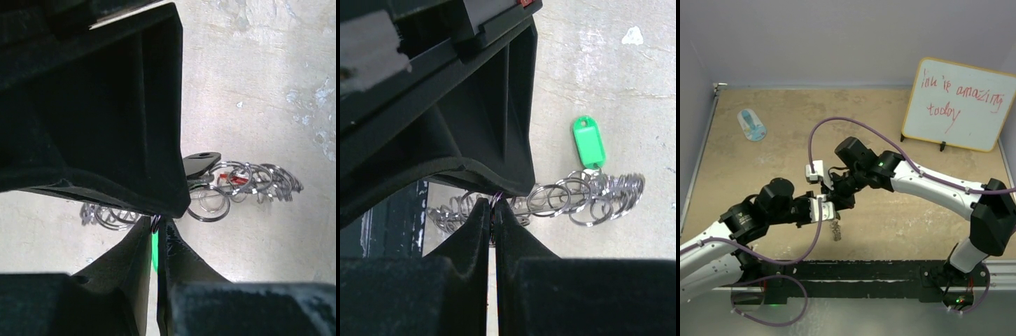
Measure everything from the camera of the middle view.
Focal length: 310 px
The longest side of the green tag at x=588, y=142 is approximately 5.0 centimetres.
The width of the green tag at x=588, y=142 is 2.3 centimetres.
